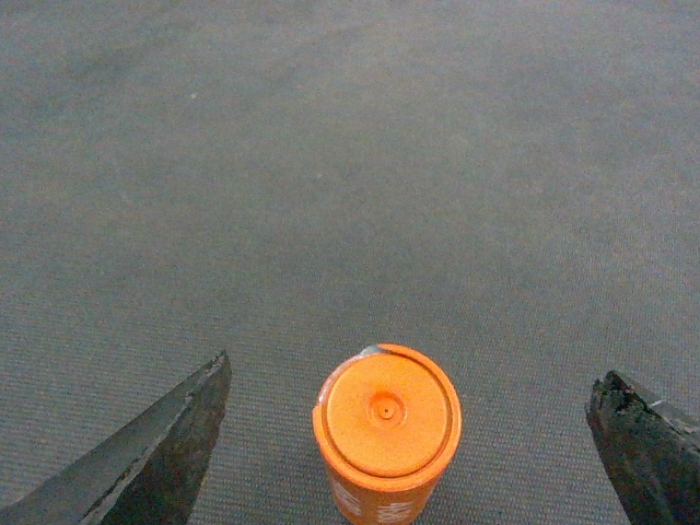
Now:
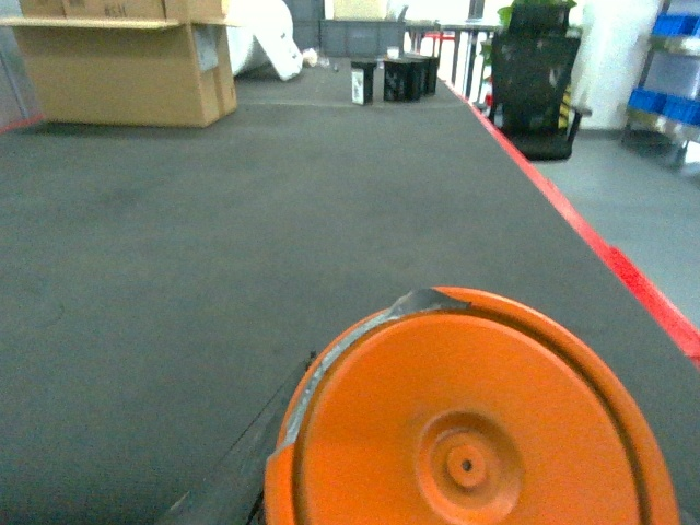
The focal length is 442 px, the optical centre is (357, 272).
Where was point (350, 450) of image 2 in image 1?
moved
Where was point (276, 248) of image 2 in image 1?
[360, 184]
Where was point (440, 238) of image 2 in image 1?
[653, 174]
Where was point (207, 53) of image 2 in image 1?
out of view
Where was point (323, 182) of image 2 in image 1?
[421, 46]
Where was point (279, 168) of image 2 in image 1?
[348, 20]
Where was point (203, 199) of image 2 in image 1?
[232, 74]
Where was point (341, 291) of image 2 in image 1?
[499, 300]
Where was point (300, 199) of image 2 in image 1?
[388, 79]
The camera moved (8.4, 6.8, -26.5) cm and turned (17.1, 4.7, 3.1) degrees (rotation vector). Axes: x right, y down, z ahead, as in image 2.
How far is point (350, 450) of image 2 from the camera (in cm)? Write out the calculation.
Same point in image 1: it moved, so can't triangulate
Estimated depth ≈ 7.1 cm
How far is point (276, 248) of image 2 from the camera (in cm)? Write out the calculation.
Same point in image 1: (360, 184)
Lens distortion: small
Without the rotation = (360, 184) rotated by (-17.1, -4.7, -3.1) degrees = (322, 318)
Disparity in y = 318 − 248 = 70 px
Pixels from centre = 318 − 272 = 46 px
Depth = (focal length × move down − pixels from centre × move ahead) ÷ disparity = (442 × 6.8 − 46 × (-26.5)) ÷ 70 = (3005.6 − (-1219)) ÷ 70 = 4224.6 ÷ 70 = 60.4 cm
